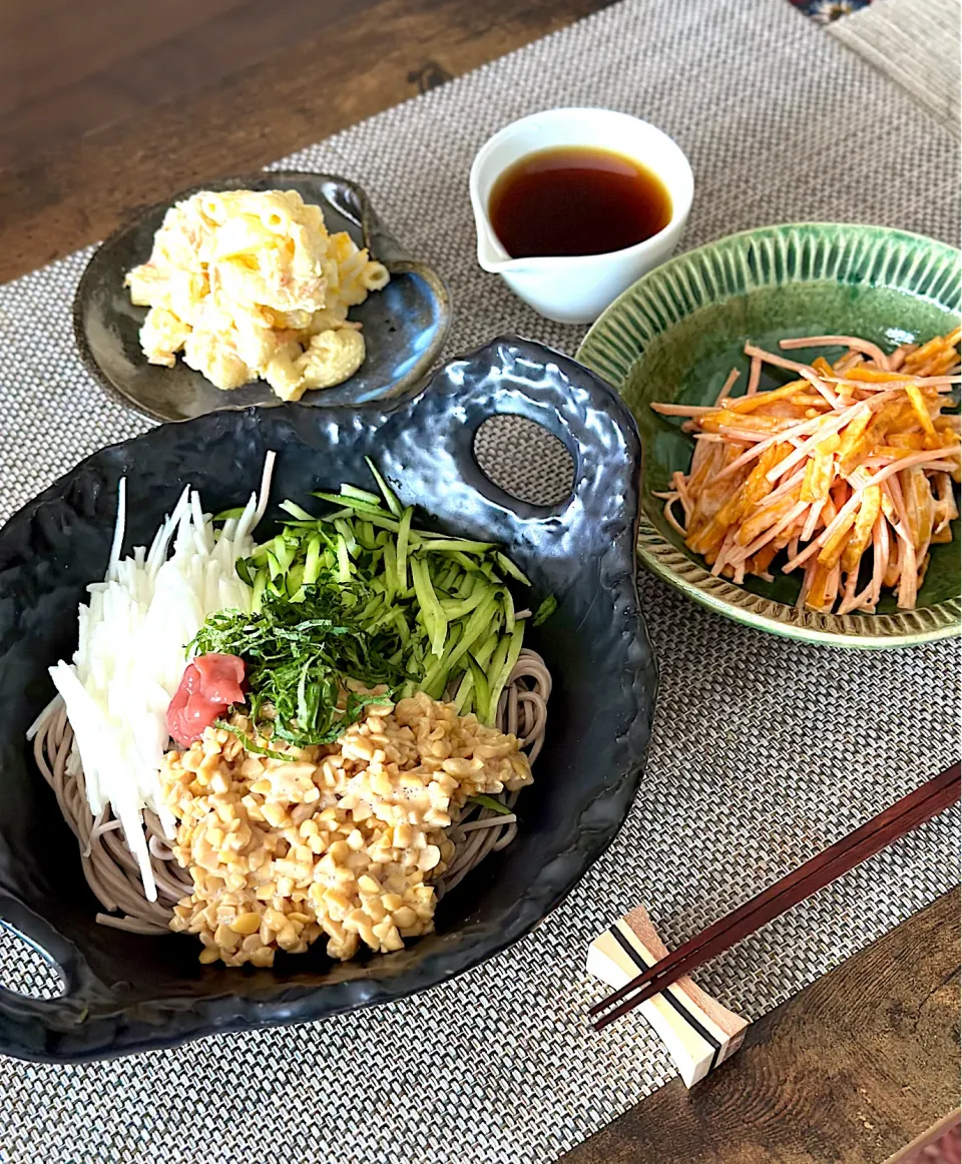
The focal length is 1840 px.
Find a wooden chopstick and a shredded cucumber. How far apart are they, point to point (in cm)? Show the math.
Wooden chopstick: at (788, 893), depth: about 56.4 cm
Shredded cucumber: at (403, 590), depth: about 58.9 cm
Gap across the image: about 15.1 cm
Depth gap = 58.9 - 56.4 = 2.5 cm
Total distance = sqrt(gap across the image^2 + depth gap^2) = sqrt(15.1^2 + 2.5^2) = 15.3 cm
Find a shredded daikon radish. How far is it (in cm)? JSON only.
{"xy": [147, 652], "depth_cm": 56.9}
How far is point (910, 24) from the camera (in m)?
0.83
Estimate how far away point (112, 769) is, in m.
0.55
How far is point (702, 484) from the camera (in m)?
0.65
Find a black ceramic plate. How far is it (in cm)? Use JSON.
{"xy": [181, 387], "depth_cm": 67.8}
